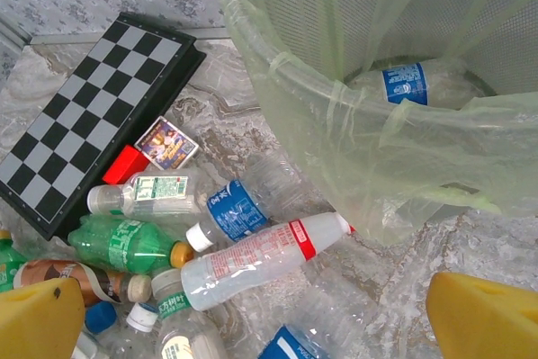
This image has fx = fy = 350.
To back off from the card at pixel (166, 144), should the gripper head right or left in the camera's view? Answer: Right
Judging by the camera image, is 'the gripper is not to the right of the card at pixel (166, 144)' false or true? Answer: False
